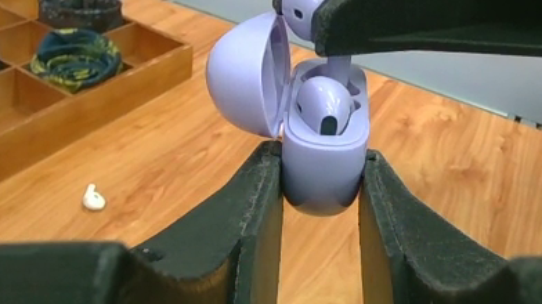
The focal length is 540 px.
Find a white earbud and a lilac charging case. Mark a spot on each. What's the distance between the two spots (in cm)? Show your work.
White earbud: at (322, 98), depth ≈ 12.1 cm
Lilac charging case: at (252, 84), depth ≈ 11.7 cm
Difference in the image plane ≈ 1.6 cm
Depth difference = 12.1 - 11.7 = 0.4 cm
Straight-line distance = sqrt(difference in the image plane^2 + depth difference^2) = sqrt(1.6^2 + 0.4^2) = 1.6 cm
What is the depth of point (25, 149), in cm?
47.9
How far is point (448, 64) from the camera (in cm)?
82.4
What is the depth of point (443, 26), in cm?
14.0
